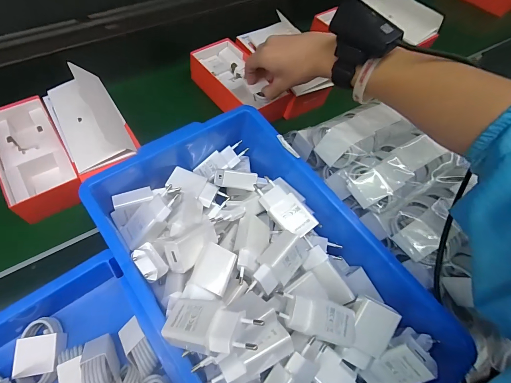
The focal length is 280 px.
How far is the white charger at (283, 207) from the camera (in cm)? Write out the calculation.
Edge pixels: (268, 181), (309, 232)
Physical size ≈ 7.7 cm
Size in pixels = √((309 - 268)² + (232 - 181)²) = 65 px
Distance from the camera = focal length · physical size / size in pixels = 280 · 7.7 / 65 = 33.2 cm
